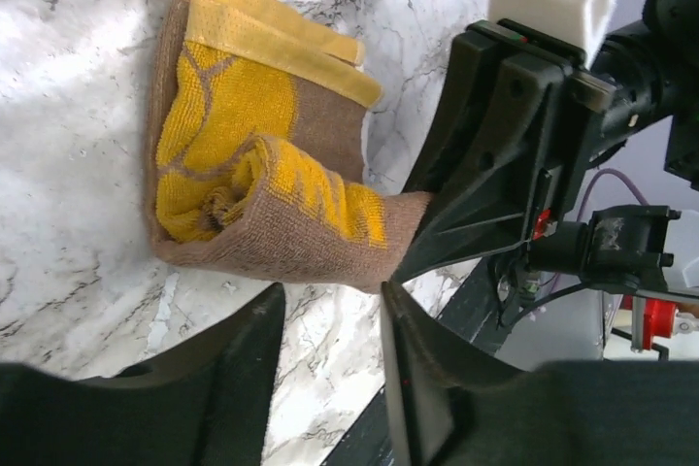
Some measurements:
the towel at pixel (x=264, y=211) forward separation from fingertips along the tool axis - 2.0 cm.
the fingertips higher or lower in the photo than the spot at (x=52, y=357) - Higher.
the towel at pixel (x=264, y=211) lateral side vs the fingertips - Left.
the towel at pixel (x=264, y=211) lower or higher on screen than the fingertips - Higher.
